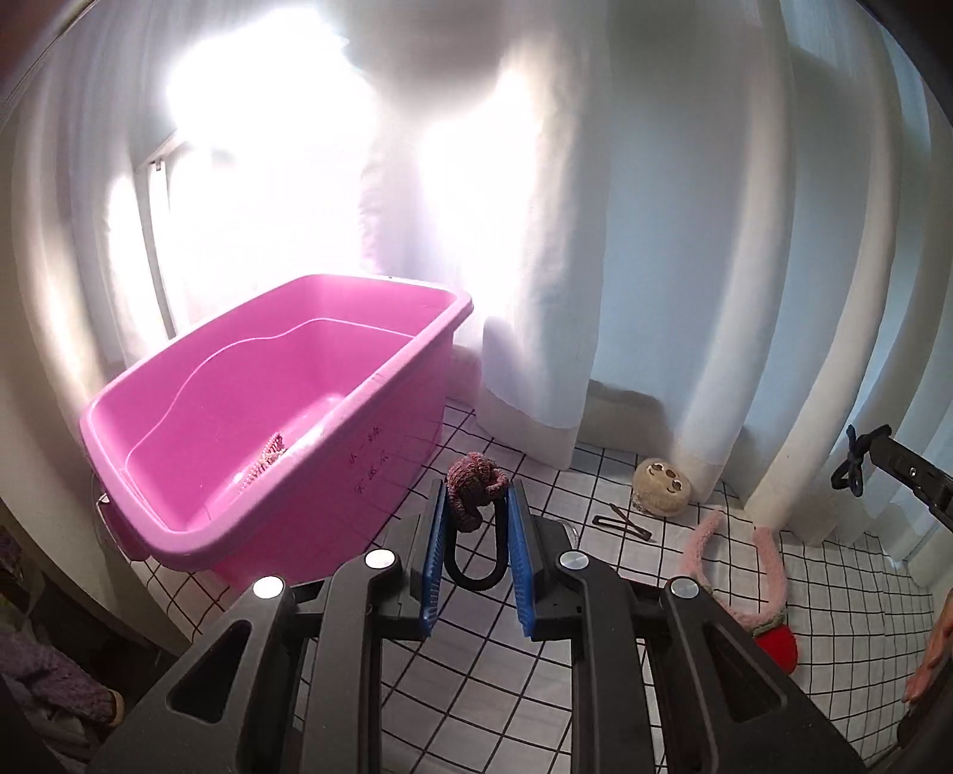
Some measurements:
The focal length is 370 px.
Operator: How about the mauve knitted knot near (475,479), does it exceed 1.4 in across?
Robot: nope
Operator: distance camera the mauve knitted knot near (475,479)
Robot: 12.3 cm
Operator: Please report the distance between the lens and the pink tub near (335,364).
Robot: 49.1 cm
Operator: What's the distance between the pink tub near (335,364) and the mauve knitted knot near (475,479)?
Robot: 42.5 cm
